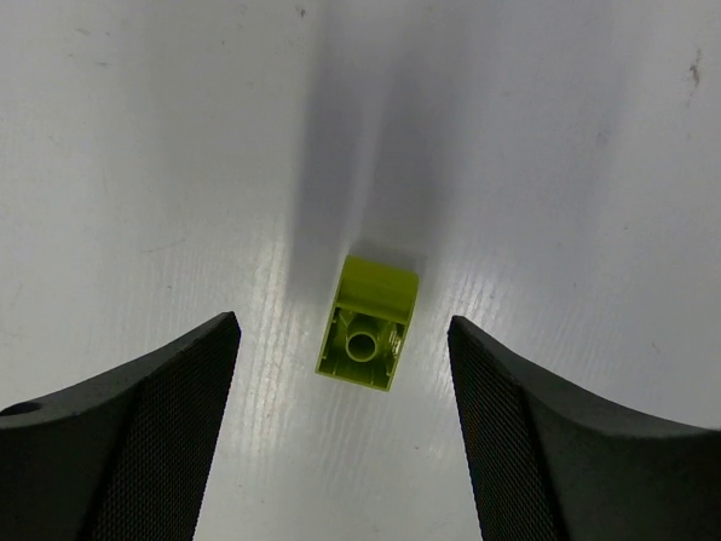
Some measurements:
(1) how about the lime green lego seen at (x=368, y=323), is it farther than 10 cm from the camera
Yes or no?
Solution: Yes
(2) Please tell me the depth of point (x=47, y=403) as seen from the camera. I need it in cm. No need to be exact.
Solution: It's roughly 8 cm from the lens.
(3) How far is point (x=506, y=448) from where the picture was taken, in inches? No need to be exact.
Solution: About 4 in from the camera.
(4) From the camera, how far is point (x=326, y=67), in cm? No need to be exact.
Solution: The depth is 18 cm.
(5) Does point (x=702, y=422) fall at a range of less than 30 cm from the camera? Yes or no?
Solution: Yes
